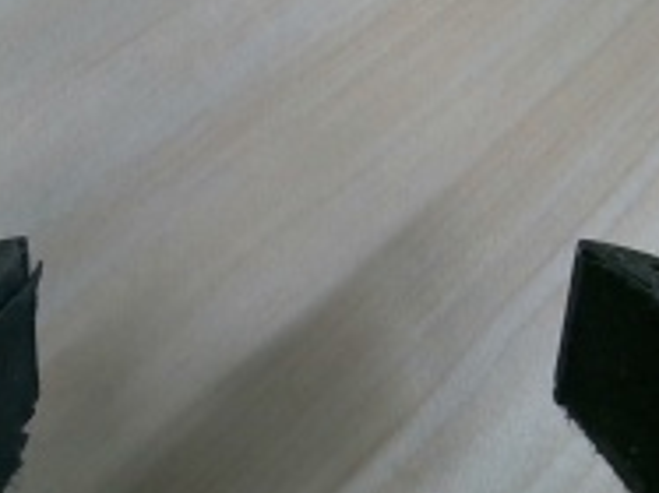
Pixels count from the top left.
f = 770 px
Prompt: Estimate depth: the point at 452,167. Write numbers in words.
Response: fourteen centimetres

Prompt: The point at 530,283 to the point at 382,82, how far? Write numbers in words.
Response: five centimetres

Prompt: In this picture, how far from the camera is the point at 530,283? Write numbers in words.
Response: fourteen centimetres

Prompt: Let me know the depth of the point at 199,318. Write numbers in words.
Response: thirteen centimetres

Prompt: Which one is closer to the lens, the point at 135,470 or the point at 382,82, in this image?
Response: the point at 135,470

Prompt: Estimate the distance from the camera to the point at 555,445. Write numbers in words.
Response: fourteen centimetres

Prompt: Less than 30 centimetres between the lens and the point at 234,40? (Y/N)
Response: Y

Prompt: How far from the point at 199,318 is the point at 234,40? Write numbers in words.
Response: five centimetres

